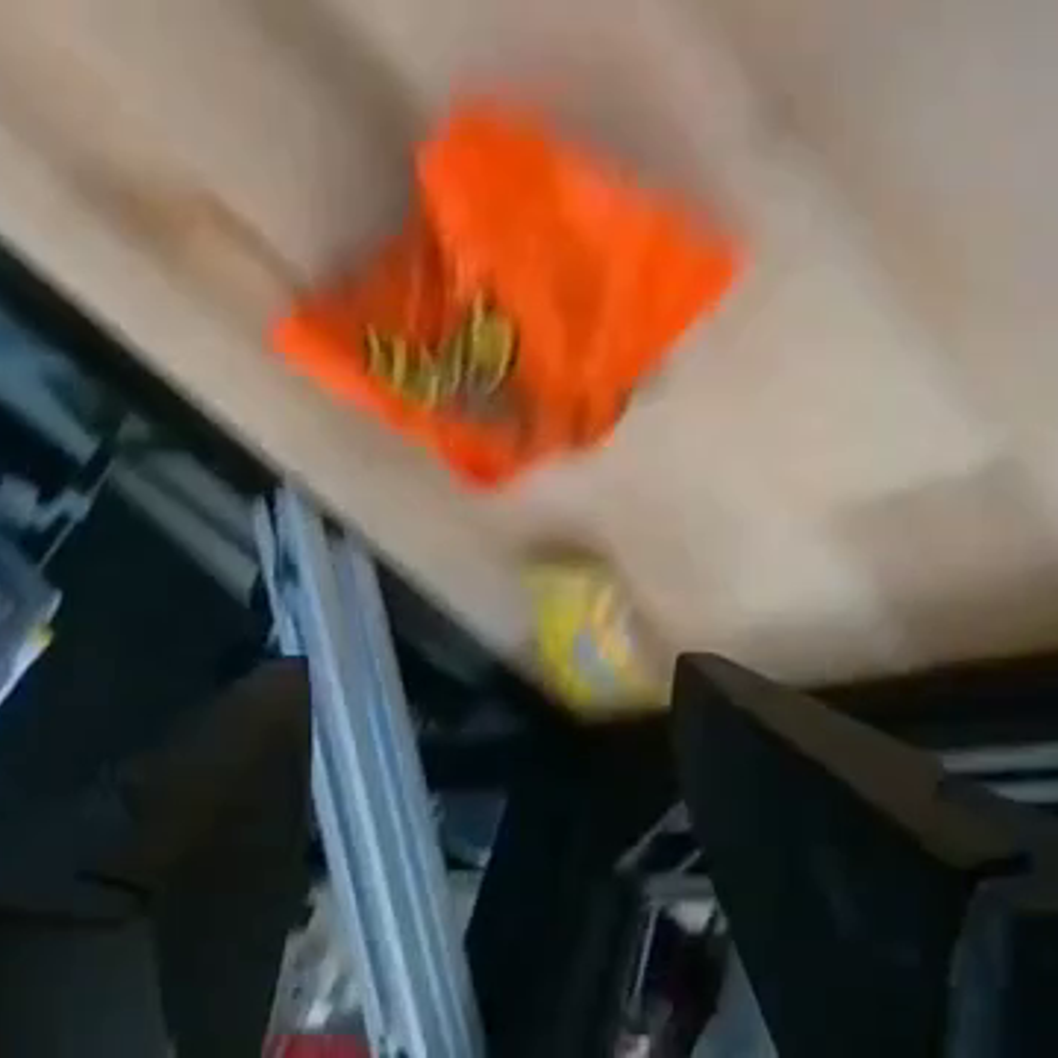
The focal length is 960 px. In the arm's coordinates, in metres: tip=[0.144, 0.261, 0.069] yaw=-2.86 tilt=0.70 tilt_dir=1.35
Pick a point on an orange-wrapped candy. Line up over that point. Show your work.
Orange-wrapped candy: pixel (498, 280)
Going straight down, the gripper lands at: (646, 364)
Error right in the image ≈ -0.022 m
Error up in the image ≈ 0.015 m
Image right, in the arm's axes = (cos(yaw), sin(yaw)) = (cos(-2.86), sin(-2.86)) = (-0.961, -0.278)
Image up, in the arm's axes = (-sin(yaw), cos(yaw)) = (0.278, -0.961)
Move = error right · image right + error up · image up = -0.022 · (-0.961, -0.278) + 0.015 · (0.278, -0.961) = (0.025, -0.008) m
Goal = tip + move = (0.144, 0.261) + (0.025, -0.008) = (0.169, 0.253) m
Length of the move = √(0.025² + (-0.008)²) = 0.026 m
Already lined up (within 0.02 m)? 0.026 ≥ 0.02, so no
